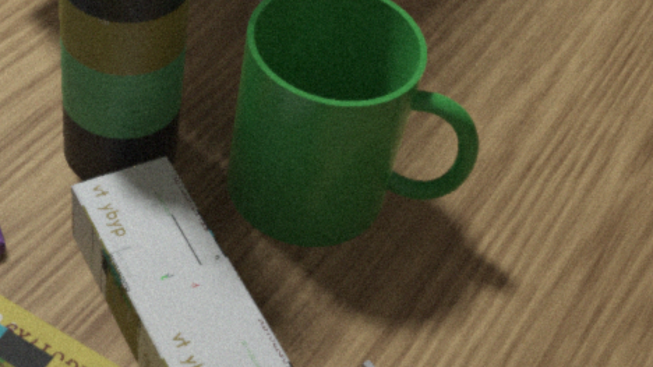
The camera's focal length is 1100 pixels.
(1) Give me the range from the camera to the mug near (x=329, y=147).
Solution: 0.501 m
(2) Which of the surface at (x=196, y=43) and the surface at (x=299, y=240) is at the greater distance from the camera?
Solution: the surface at (x=196, y=43)
(3) How much distance lies between the surface at (x=264, y=325) and the mug near (x=329, y=147), point to point?
Solution: 0.086 m
(4) Quick check: how far is the surface at (x=109, y=310) from the surface at (x=108, y=286)?
Solution: 0.016 m
(5) Quick one: depth of the surface at (x=130, y=317)?
Solution: 0.484 m
(6) How far does the surface at (x=214, y=155) lie from the point of view of this shot?
Solution: 0.587 m
(7) The surface at (x=109, y=310) — depth?
Solution: 0.515 m
